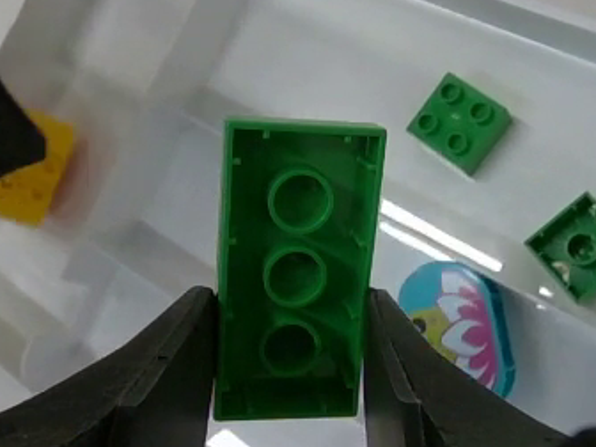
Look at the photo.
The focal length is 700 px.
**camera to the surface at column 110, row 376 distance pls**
4 inches

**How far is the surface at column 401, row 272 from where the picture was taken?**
13 inches

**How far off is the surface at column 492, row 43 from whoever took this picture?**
12 inches

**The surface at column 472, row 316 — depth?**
11 inches

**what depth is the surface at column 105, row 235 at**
14 inches

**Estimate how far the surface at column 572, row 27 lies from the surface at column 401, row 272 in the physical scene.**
5 inches

